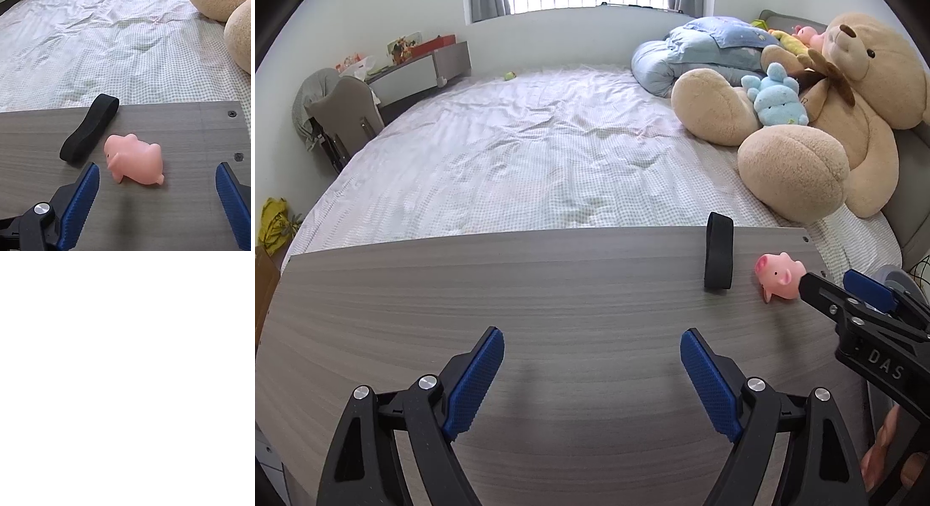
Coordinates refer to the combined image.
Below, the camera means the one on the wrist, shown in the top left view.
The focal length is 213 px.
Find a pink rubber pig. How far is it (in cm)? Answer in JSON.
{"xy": [135, 162], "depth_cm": 14.1}
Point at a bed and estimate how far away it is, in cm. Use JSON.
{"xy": [105, 38], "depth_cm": 51.7}
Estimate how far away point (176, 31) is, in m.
0.495
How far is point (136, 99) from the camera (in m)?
0.365
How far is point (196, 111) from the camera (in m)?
0.201
